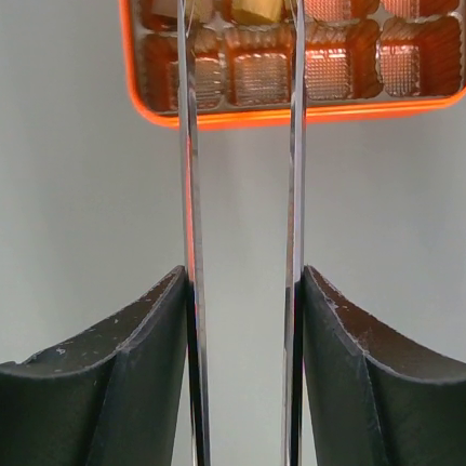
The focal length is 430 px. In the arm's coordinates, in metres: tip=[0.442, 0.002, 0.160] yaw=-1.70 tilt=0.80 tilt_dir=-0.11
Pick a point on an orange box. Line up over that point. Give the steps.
Orange box: at (396, 51)
Spot straight below the gripper: (249, 231)
Gap right in the image ≈ 0.091 m
Gap up in the image ≈ 0.117 m
Image right, in the arm's axes = (cos(yaw), sin(yaw)) = (cos(-1.70), sin(-1.70)) = (-0.129, -0.992)
Image up, in the arm's axes = (-sin(yaw), cos(yaw)) = (0.992, -0.129)
Move = gap right * image right + gap up * image up = 0.091 * (-0.129, -0.992) + 0.117 * (0.992, -0.129) = (0.104, -0.105) m
Goal = tip + move = (0.442, 0.002) + (0.104, -0.105) = (0.546, -0.103) m
Distance to move = sqrt(0.104^2 + (-0.105)^2) = 0.148 m
Lined up before moving (within 0.02 m)? 0.148 >= 0.02, so no
